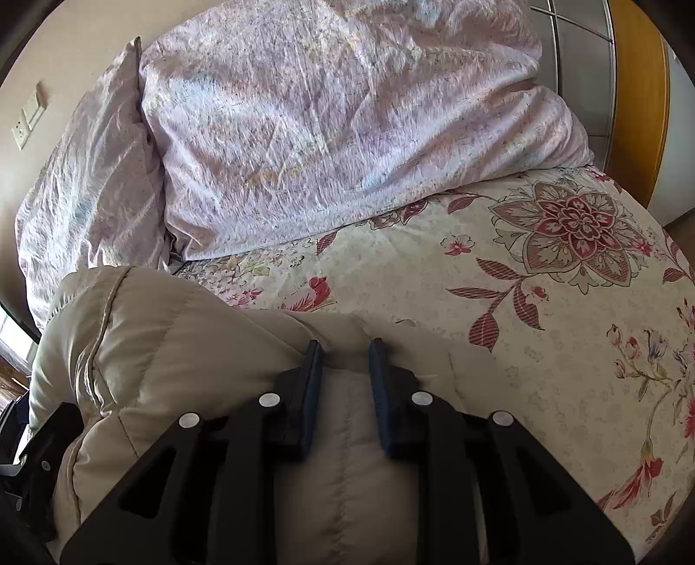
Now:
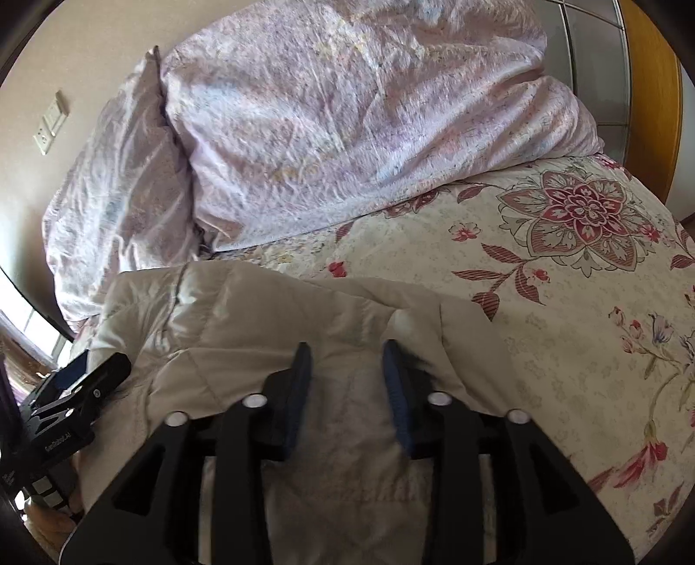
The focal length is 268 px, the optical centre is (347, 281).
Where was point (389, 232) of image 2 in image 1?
[376, 244]
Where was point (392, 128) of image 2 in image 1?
[380, 132]
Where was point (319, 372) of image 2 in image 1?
hidden
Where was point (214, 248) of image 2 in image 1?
[185, 257]
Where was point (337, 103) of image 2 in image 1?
[324, 103]
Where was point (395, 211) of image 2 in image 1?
[381, 221]
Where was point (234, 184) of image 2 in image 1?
[208, 187]
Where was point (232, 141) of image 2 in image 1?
[207, 141]
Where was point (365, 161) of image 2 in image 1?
[351, 167]
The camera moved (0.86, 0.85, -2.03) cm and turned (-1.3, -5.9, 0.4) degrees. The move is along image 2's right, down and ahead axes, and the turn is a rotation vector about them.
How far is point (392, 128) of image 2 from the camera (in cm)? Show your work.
Match in image 1: (380, 132)
Lens distortion: too large to triangulate
Depth ≈ 23.4 cm
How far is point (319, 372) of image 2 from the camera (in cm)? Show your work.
Match in image 1: hidden, so can't triangulate
Depth ≈ 11.5 cm
